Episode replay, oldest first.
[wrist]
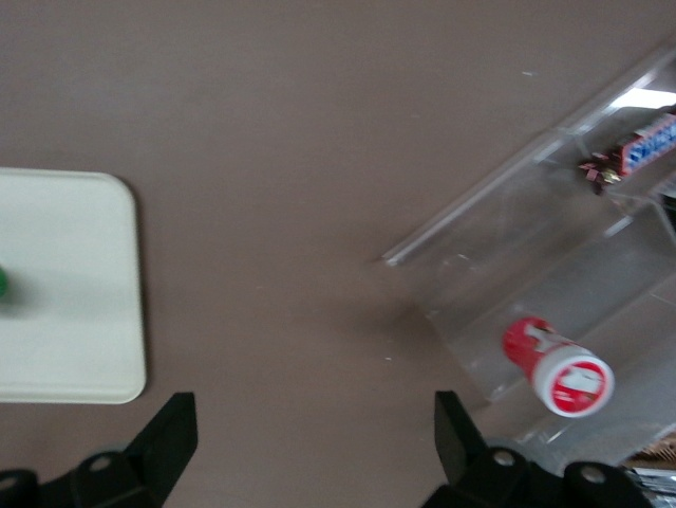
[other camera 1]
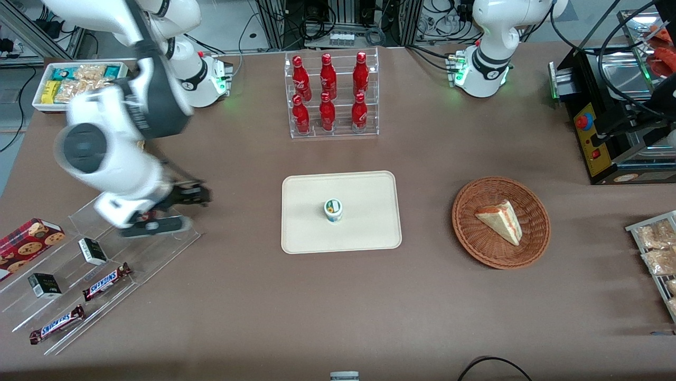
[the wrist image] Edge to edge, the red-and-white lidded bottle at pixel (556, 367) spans 5.2 centimeters.
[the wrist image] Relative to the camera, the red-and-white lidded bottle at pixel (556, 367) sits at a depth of 30.7 centimeters.
